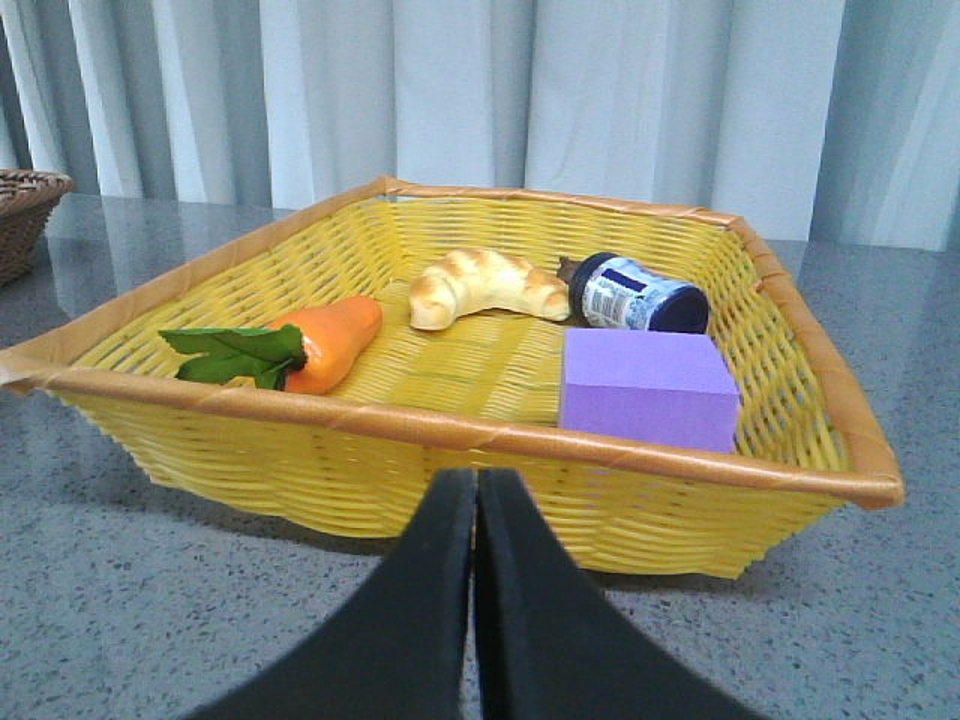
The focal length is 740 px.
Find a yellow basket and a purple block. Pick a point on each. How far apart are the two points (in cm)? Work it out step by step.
Yellow basket: at (341, 464), depth: about 24.4 cm
Purple block: at (635, 383), depth: about 26.5 cm
Offset across the image: about 10.5 cm
Depth offset = 26.5 - 24.4 = 2.1 cm
Straight-line distance = sqrt(offset across the image^2 + depth offset^2) = sqrt(10.5^2 + 2.1^2) = 10.7 cm
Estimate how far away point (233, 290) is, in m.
0.37
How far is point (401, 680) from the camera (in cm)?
6.1
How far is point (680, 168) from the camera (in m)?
0.74
